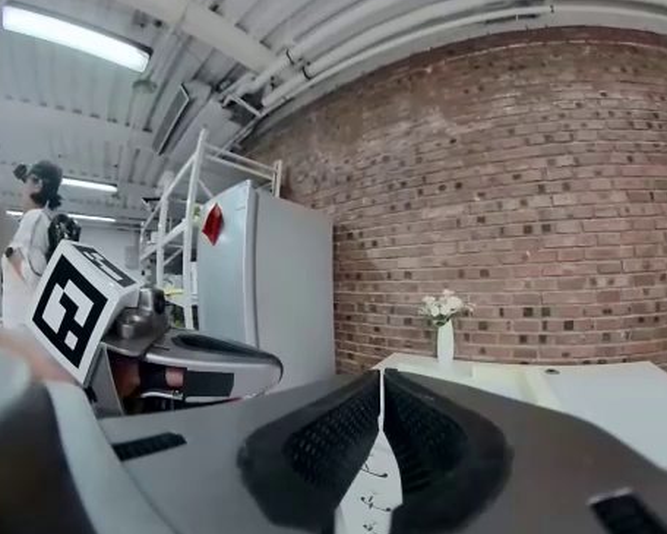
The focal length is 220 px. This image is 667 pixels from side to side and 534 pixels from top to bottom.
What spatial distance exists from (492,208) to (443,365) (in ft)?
2.370

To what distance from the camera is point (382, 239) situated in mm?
1116

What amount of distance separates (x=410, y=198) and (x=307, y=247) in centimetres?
56.3

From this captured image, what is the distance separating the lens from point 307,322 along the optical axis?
1064mm

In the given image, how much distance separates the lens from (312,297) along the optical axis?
3.590 ft

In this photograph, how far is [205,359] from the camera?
0.493 feet

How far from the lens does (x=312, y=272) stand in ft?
3.619

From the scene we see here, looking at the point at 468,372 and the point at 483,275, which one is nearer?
the point at 468,372

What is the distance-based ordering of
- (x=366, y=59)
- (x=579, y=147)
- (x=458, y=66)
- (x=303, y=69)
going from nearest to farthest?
(x=579, y=147), (x=458, y=66), (x=366, y=59), (x=303, y=69)

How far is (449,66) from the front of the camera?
2.816 ft

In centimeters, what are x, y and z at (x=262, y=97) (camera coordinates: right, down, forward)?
(-61.2, -129.3, 148.0)

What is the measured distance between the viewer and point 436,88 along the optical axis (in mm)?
916

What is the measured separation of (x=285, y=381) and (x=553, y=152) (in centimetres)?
155.2

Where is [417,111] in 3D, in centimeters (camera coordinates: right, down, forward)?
(42.3, -85.7, 99.0)

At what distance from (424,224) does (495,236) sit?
0.330 metres

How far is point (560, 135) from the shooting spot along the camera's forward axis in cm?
54.5

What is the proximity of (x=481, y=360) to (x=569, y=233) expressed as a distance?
670 millimetres

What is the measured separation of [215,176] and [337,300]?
1.199m

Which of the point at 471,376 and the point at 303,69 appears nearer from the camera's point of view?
the point at 471,376

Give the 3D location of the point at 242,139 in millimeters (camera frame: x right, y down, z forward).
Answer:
(-953, -1233, 2014)

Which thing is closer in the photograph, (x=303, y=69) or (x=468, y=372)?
(x=468, y=372)

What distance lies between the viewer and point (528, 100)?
61.7 cm

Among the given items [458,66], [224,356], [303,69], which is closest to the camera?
[224,356]
